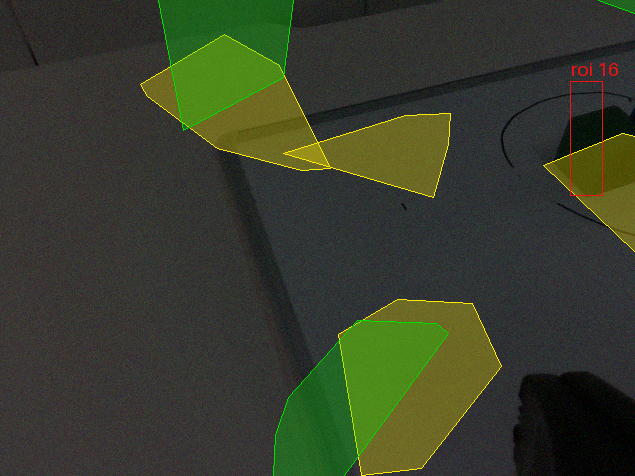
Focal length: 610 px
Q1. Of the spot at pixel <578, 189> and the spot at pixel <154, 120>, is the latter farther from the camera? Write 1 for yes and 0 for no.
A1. 1

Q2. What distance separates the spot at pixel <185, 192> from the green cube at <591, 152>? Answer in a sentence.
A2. distance from the spot at pixel <185, 192> to the green cube at <591, 152> is roughly 0.344 m

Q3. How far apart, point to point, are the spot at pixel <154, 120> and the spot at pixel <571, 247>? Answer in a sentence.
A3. From the spot at pixel <154, 120> to the spot at pixel <571, 247> it is 0.407 m.

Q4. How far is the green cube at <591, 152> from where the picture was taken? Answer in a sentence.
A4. Along the camera's viewing axis, the green cube at <591, 152> is 0.497 m out.

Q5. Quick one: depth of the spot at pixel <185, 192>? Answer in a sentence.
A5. The range from the camera to the spot at pixel <185, 192> is 0.542 m.

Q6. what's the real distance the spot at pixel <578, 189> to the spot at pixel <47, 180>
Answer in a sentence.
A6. Between the spot at pixel <578, 189> and the spot at pixel <47, 180>, the distance is 0.470 m.

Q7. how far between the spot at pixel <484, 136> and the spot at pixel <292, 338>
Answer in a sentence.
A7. distance from the spot at pixel <484, 136> to the spot at pixel <292, 338> is roughly 0.283 m

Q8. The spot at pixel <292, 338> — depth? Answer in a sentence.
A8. Measured from the camera, the spot at pixel <292, 338> is 0.437 m away.

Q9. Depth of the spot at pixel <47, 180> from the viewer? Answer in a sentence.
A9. Seen from the camera, the spot at pixel <47, 180> lies at a depth of 0.557 m.

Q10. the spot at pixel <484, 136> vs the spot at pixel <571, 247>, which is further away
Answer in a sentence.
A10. Checking the spot at pixel <484, 136> against the spot at pixel <571, 247>, the farther from the camera turns out to be the spot at pixel <484, 136>.

